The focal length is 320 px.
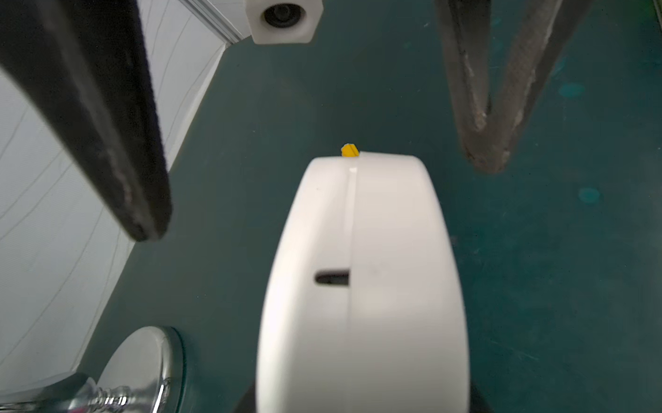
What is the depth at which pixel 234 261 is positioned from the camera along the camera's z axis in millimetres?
394

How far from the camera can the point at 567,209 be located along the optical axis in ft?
0.65

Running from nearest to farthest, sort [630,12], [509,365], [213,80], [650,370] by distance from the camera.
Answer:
[650,370], [509,365], [630,12], [213,80]

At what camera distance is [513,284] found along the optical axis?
0.666 ft

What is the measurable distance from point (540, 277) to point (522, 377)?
0.06 metres

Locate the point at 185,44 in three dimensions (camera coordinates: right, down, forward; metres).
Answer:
(-0.297, -0.316, 0.671)

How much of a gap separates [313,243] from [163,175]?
0.136 ft

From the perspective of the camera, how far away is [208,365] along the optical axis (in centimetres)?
35.2

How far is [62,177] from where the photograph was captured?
0.53 m

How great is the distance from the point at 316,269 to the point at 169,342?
39.1 centimetres

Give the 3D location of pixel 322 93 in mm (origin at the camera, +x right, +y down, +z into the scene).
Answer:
(-10, -144, 422)

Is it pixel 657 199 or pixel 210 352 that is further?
pixel 210 352

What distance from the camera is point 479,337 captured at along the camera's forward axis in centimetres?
20.5

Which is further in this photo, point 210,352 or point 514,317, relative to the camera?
point 210,352

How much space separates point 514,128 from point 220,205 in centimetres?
43.4

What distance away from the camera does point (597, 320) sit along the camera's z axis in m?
0.17

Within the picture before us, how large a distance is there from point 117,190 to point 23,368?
60.9 centimetres

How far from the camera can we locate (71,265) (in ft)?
1.75

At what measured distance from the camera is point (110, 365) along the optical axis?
414mm

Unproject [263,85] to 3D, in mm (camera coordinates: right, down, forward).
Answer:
(-111, -192, 534)

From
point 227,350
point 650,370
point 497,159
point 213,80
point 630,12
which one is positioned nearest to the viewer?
point 497,159

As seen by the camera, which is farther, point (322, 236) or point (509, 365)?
point (509, 365)

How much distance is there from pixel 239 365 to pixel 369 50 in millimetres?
367
